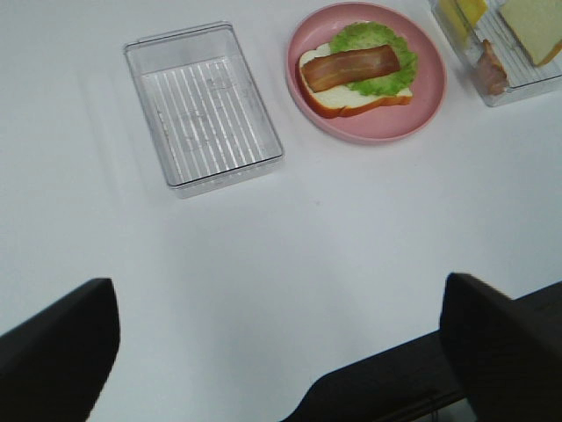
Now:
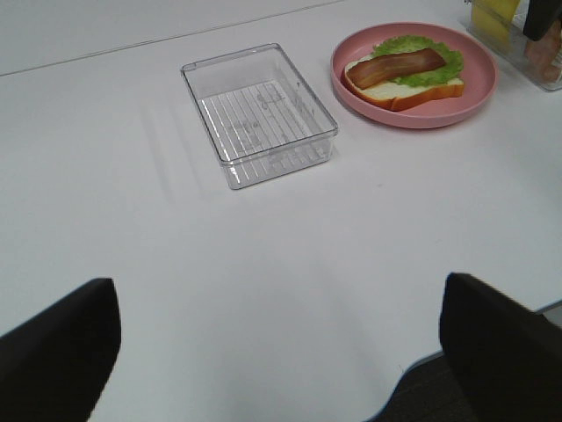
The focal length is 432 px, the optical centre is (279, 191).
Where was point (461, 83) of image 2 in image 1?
[410, 94]
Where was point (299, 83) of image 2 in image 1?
[250, 83]
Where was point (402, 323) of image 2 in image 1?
[316, 346]
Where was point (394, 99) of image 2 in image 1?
[343, 108]
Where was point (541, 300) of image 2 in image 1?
[428, 329]
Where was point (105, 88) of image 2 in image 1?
[35, 46]
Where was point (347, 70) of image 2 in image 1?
[302, 65]
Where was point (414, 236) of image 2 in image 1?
[339, 262]
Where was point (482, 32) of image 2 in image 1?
[445, 20]
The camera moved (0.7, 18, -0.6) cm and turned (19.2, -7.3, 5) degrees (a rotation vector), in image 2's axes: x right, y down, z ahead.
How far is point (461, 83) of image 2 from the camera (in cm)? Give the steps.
Match in image 1: (410, 94)
Lens distortion: small
With the camera's turn undone = (410, 94) rotated by (-19.2, 7.3, -5) degrees = (466, 226)
Parallax in y = 226 - 83 = 143 px
Pixels from centre = 226 - 191 = 35 px
Depth = (focal length * move down - pixels from centre * move ahead) / parallax = (432 * 18 - 35 * (-0.6)) / 143 = (7776 - (-21)) / 143 = 7797 / 143 = 54.5 cm
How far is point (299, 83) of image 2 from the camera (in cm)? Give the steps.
Match in image 1: (250, 83)
Lens distortion: small
With the camera's turn undone = (250, 83) rotated by (-19.2, 7.3, -5) degrees = (303, 231)
Parallax in y = 231 - 83 = 148 px
Pixels from centre = 231 - 191 = 40 px
Depth = (focal length * move down - pixels from centre * move ahead) / parallax = (432 * 18 - 40 * (-0.6)) / 148 = (7776 - (-24)) / 148 = 7800 / 148 = 52.7 cm
